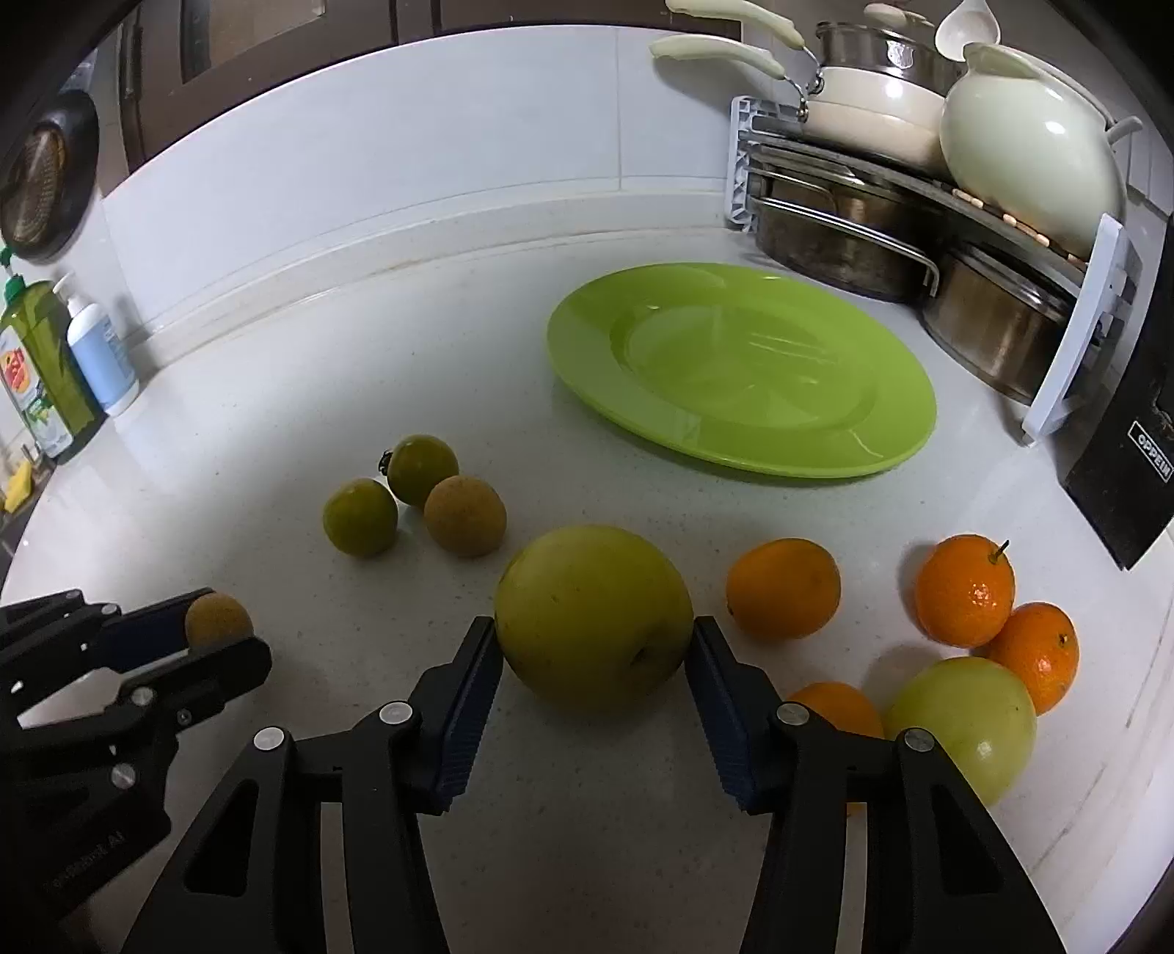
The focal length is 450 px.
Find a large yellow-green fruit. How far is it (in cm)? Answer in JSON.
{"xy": [593, 610], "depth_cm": 9.4}
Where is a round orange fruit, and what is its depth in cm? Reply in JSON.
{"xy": [963, 594], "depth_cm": 10.7}
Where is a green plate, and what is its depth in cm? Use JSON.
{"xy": [748, 369], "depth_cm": 22.5}
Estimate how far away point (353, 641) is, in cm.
13.5
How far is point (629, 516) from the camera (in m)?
0.168
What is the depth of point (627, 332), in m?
0.248
